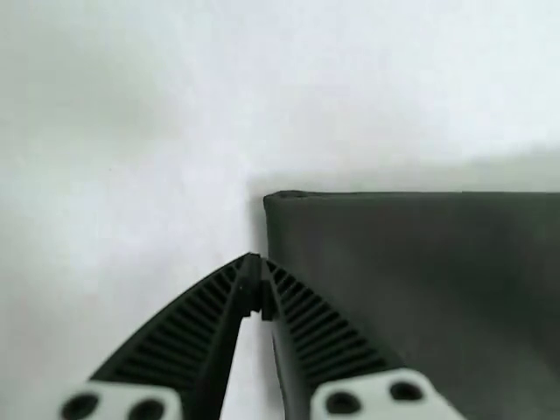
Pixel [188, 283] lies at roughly 7.9 in from the camera.
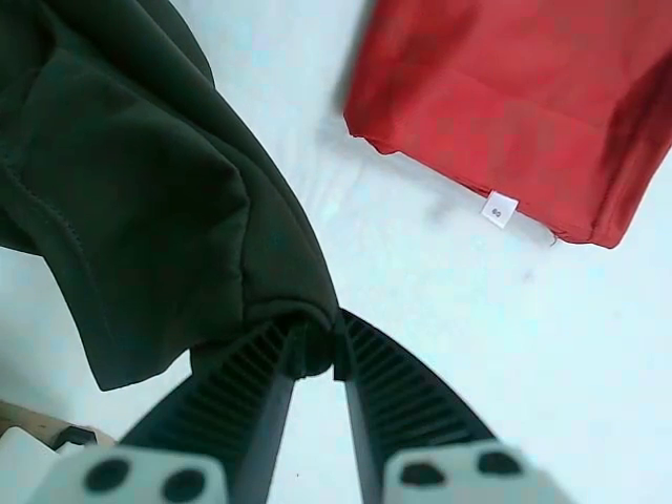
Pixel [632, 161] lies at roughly 9.4 in from the camera.
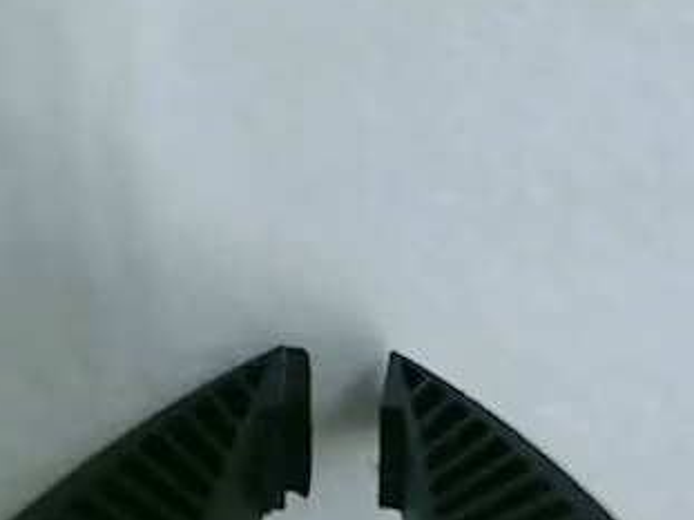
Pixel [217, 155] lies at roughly 4.5 in from the camera.
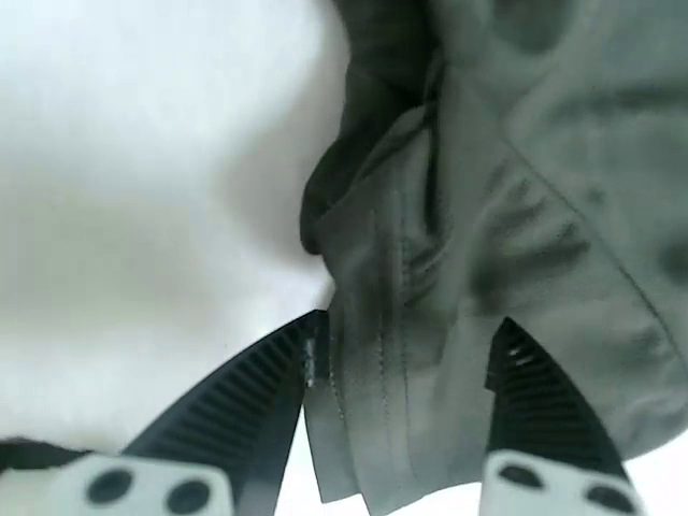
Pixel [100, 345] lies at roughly 5.5 in from the camera.
